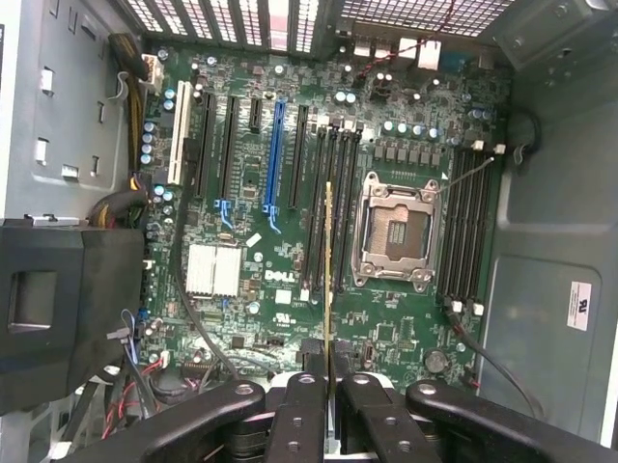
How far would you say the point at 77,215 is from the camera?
25.1cm

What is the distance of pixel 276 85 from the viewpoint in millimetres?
333

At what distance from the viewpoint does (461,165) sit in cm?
34.4

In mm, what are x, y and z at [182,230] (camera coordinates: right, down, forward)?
(-109, -5, 330)

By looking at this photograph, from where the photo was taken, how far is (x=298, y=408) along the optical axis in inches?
3.59

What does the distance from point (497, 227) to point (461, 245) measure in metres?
0.04

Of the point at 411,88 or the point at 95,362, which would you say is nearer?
the point at 95,362

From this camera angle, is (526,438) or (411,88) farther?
(411,88)

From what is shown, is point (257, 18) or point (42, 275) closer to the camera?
point (42, 275)

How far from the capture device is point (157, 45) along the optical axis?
32.5 cm

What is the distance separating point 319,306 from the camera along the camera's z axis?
343 millimetres

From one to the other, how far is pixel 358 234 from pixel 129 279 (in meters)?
0.19

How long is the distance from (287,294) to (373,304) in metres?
0.08

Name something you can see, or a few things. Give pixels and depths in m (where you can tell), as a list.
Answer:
- ram (329,260)
- motherboard (251,318): 0.340 m
- CPU socket (396,231): 0.342 m

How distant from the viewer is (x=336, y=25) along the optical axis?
307 millimetres

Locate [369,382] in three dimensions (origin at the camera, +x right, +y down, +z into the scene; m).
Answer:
(0.018, 0.042, 0.109)

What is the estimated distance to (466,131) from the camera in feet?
1.13

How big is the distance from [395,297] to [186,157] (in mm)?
219
